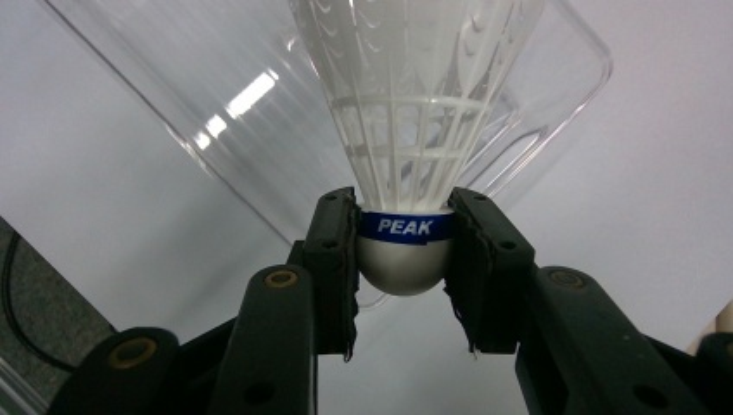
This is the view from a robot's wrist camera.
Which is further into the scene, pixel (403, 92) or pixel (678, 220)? pixel (678, 220)
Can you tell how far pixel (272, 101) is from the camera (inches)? 8.7
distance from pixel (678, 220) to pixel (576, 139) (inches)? 3.6
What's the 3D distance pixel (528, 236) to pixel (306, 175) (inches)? 5.7
